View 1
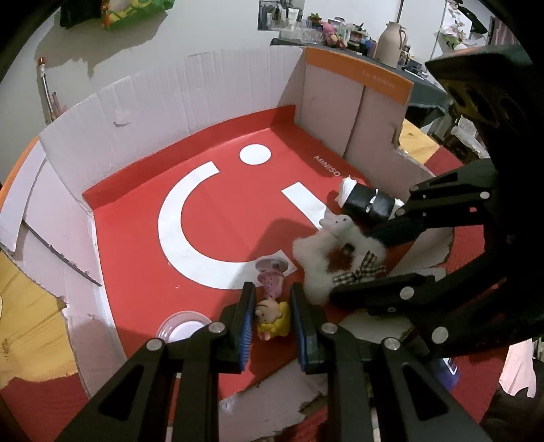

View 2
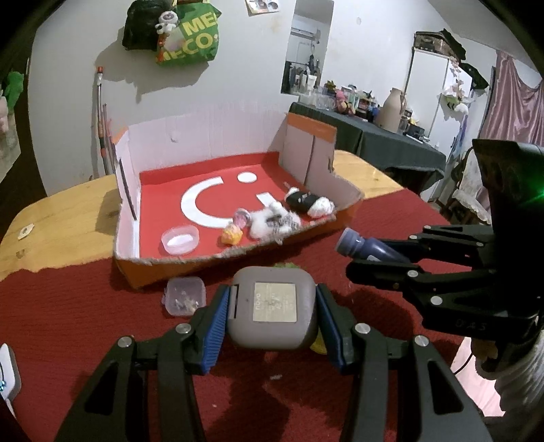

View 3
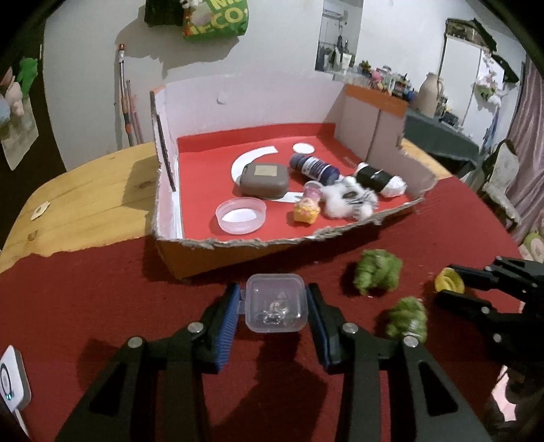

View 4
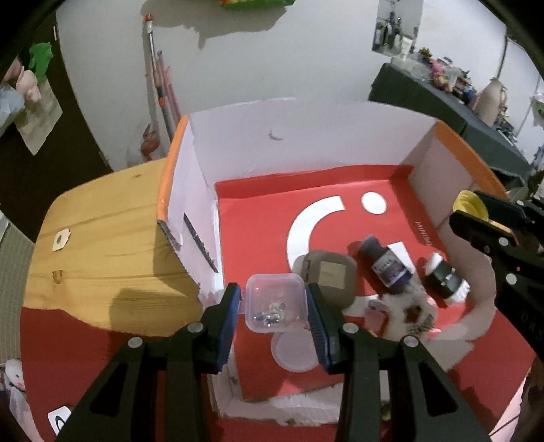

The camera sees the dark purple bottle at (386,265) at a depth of 164 millimetres.
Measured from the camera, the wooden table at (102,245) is 206 millimetres away.
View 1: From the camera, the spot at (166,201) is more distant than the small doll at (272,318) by 66 millimetres.
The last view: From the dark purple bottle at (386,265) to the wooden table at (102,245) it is 326 millimetres.
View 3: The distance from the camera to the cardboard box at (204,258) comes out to 120 millimetres.
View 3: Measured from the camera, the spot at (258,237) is 161 millimetres away.
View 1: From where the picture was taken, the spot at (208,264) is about 142 millimetres away.
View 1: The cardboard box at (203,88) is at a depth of 152 millimetres.
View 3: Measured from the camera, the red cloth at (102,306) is 115 millimetres away.
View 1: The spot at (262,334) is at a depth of 103 millimetres.
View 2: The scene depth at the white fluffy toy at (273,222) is 233 millimetres.
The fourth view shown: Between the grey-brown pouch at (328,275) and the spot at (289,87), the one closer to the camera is the grey-brown pouch at (328,275).
